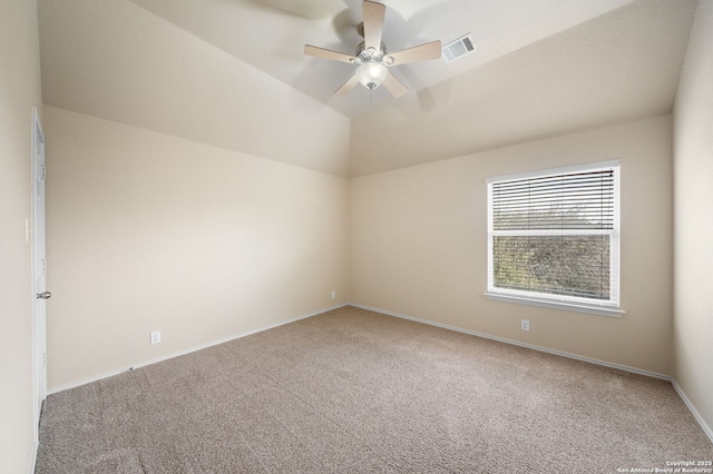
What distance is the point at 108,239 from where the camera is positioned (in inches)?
103

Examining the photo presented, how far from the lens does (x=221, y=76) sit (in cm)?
263

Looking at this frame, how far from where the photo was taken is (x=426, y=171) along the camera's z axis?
4102 mm

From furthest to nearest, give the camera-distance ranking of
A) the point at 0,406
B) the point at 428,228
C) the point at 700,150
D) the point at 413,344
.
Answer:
the point at 428,228, the point at 413,344, the point at 700,150, the point at 0,406

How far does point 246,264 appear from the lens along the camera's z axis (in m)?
3.65

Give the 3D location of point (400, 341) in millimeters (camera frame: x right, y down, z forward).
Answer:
(557, 1318, 3467)

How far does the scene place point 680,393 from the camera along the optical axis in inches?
89.0

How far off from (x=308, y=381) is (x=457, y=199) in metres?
2.90

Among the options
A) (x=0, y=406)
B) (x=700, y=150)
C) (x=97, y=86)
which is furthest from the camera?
(x=97, y=86)

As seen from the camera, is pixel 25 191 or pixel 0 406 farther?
pixel 25 191

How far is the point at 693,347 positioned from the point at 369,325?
10.2 feet

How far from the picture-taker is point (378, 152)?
4.26 metres

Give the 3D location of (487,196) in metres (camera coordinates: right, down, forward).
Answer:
(1.69, -0.52, 3.53)

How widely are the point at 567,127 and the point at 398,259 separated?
8.79 feet

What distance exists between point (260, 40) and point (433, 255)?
10.6 ft

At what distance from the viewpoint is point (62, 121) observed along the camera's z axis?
238 cm

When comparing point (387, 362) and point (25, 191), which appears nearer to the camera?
point (25, 191)

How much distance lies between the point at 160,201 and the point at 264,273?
151cm

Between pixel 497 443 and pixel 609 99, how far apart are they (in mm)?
3063

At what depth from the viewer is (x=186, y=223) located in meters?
3.11

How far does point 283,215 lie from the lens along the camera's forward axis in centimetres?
407

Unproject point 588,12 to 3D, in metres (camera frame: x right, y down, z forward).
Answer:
(1.68, -1.62, 1.98)

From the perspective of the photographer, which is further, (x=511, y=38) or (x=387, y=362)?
(x=387, y=362)
